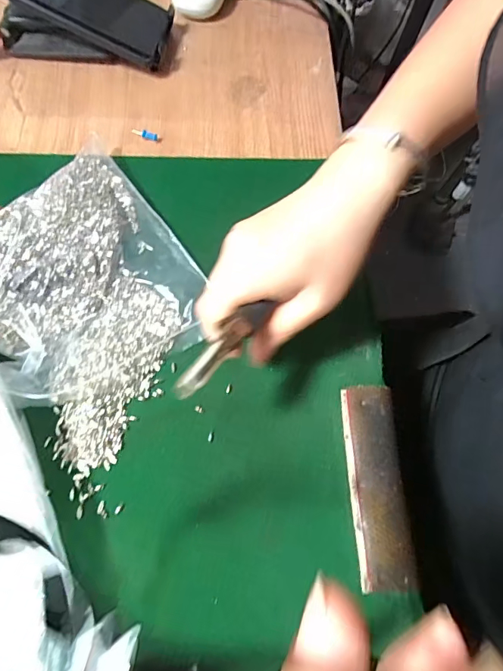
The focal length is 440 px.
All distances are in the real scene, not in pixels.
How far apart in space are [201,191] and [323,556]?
0.279 meters

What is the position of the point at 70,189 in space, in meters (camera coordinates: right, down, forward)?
(-0.141, -0.113, 0.329)

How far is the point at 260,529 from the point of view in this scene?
0.275 metres

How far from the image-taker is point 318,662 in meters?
0.081

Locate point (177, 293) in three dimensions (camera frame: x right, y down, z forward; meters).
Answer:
(-0.054, -0.031, 0.317)

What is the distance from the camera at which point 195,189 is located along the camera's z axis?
361 mm

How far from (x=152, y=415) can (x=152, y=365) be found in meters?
0.034

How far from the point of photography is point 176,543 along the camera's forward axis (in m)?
0.270

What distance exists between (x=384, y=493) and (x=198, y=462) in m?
0.117

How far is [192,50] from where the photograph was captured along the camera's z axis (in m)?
0.412

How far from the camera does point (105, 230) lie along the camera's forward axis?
12.73 inches

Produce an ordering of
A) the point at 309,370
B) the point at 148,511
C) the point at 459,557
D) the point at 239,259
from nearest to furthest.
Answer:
the point at 239,259, the point at 148,511, the point at 309,370, the point at 459,557

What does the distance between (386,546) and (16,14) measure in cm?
52.7

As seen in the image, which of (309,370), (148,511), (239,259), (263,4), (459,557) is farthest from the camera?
(263,4)

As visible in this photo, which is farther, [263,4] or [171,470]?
[263,4]

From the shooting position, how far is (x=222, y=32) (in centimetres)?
42.2

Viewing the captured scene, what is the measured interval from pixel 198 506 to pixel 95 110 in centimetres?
34.0

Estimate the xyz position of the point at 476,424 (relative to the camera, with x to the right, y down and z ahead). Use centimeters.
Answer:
(17.4, 6.8, 35.5)

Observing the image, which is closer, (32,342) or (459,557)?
(32,342)

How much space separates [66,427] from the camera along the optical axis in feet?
0.940

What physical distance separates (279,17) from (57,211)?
1.044 feet

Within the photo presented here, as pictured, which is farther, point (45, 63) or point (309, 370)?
point (45, 63)

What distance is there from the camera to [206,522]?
276 millimetres
